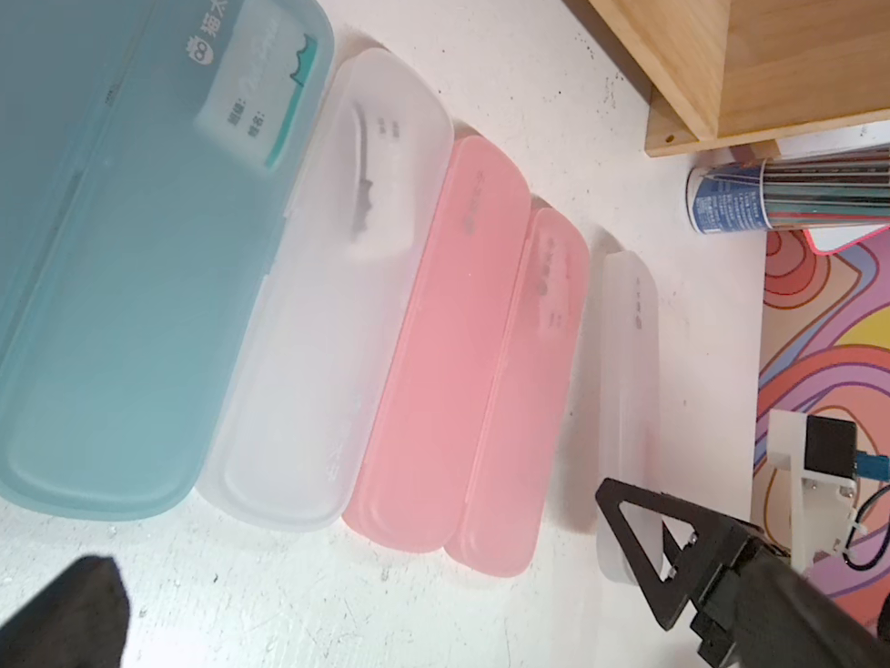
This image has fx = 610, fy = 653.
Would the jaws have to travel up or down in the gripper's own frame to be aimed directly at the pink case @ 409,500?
down
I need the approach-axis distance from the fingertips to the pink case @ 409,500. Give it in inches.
6.4
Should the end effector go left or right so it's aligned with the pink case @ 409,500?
left
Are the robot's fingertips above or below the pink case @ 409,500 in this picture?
below
